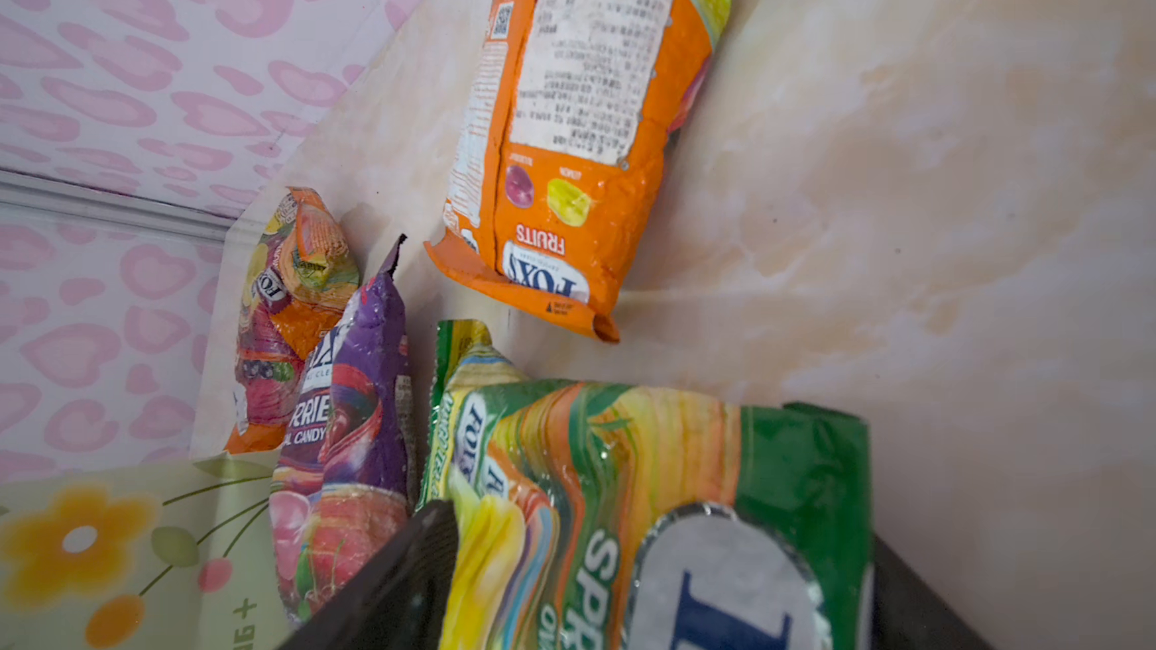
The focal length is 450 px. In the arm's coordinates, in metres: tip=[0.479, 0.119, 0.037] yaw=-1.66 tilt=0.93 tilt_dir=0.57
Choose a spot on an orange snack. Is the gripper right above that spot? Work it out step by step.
Orange snack: at (609, 16)
Going straight down, the gripper lands at: (703, 498)
Offset right in the picture ≈ -0.002 m
Offset up in the picture ≈ 0.116 m
Picture right, in the arm's axes = (cos(yaw), sin(yaw)) = (cos(-1.66), sin(-1.66)) = (-0.089, -0.996)
Picture up, in the arm's axes = (-sin(yaw), cos(yaw)) = (0.996, -0.089)
Move = offset right · picture right + offset up · picture up = -0.002 · (-0.089, -0.996) + 0.116 · (0.996, -0.089) = (0.116, -0.008) m
Goal = tip + move = (0.479, 0.119) + (0.116, -0.008) = (0.595, 0.111) m
Distance to move = √(0.116² + (-0.008)²) = 0.116 m
Lined up (within 0.02 m)? 0.116 ≥ 0.02, so no
